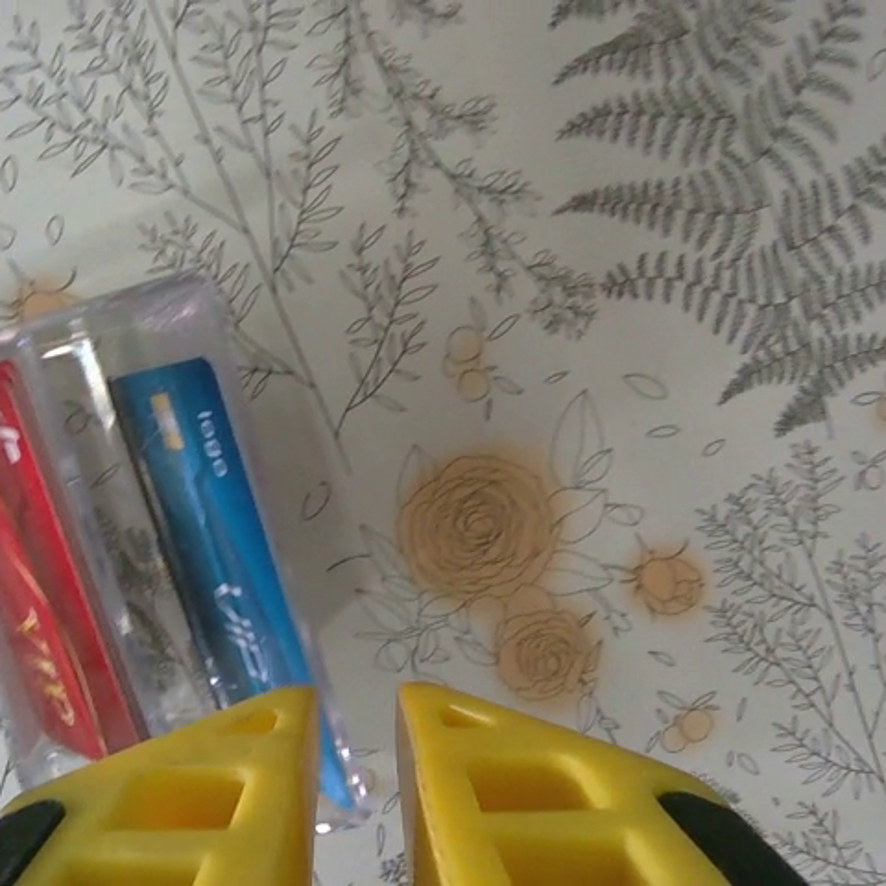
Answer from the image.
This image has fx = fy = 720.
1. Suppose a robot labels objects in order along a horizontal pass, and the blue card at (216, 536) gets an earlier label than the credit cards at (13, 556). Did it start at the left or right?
Right
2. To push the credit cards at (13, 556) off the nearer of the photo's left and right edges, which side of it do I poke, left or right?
Right
